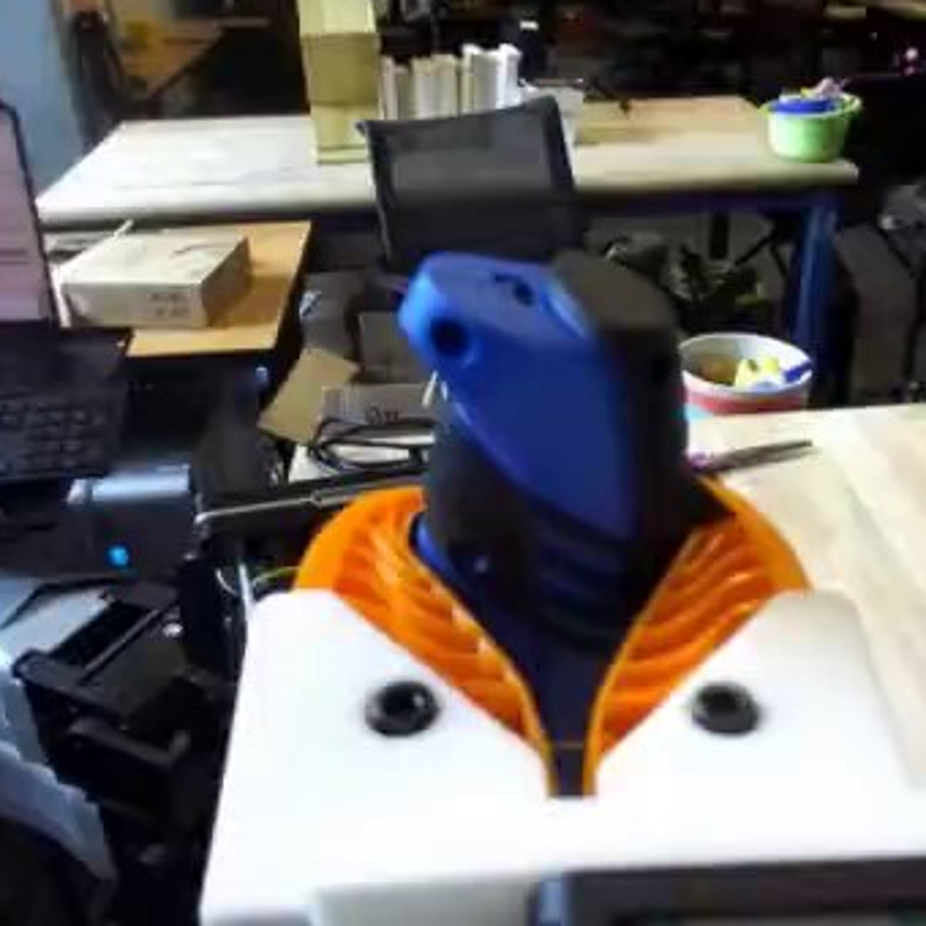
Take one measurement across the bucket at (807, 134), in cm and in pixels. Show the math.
Physical span ≈ 16.1 cm
Edge pixels: (768, 134), (847, 128)
Apparent span = √((847 - 768)² + (134 - 128)²) = 79 px
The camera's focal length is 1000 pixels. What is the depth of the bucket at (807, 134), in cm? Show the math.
Distance = focal length × physical span / apparent span = 1000 × 16.1 / 79 = 203.8 cm
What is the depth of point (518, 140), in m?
1.964
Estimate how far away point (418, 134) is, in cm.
188.8
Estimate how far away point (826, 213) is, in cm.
210.0
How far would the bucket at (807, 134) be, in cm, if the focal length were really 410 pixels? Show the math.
Distance = focal length × physical span / apparent span = 410 × 16.1 / 79 = 83.6 cm
